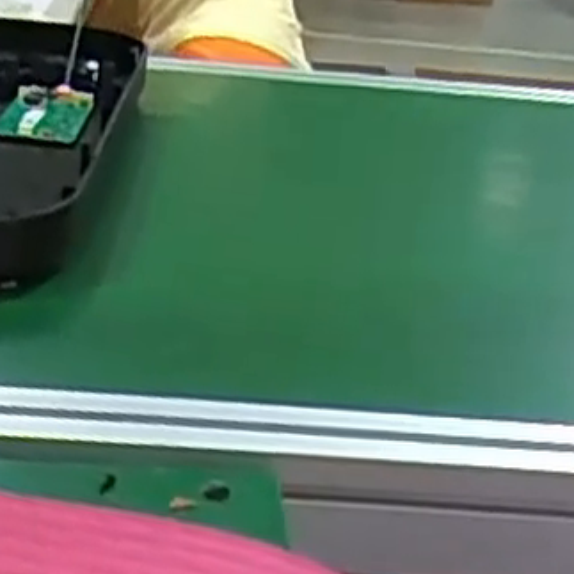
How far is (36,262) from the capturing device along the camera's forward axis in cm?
61.3

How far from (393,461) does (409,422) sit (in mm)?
29

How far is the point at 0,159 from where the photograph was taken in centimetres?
79.1

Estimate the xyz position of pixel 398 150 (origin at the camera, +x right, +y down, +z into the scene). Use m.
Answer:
(0.110, -0.136, 1.180)

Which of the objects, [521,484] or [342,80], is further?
[342,80]

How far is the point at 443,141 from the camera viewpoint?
1163 mm

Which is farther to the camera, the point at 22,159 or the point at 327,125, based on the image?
the point at 327,125

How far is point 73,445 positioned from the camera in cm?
47.8

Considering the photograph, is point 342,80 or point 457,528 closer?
point 457,528

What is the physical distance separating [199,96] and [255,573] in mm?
748

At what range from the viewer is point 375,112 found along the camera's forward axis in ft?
3.66

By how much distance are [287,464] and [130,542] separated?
102mm

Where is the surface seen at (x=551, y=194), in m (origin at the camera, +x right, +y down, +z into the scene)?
(0.274, -0.097, 1.252)

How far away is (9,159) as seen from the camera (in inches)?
31.34

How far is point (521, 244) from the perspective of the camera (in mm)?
1337

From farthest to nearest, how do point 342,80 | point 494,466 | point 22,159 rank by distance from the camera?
point 342,80
point 22,159
point 494,466

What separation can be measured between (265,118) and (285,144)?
4.9 centimetres

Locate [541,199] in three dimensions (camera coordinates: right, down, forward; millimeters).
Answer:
(263, -91, 1253)

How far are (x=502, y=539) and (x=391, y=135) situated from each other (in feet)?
2.25

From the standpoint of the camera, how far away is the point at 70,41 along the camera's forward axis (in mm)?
983

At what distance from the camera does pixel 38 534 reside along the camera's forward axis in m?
0.40

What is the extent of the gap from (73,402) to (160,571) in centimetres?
12.5

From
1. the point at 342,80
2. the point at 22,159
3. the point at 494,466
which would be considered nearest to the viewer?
the point at 494,466
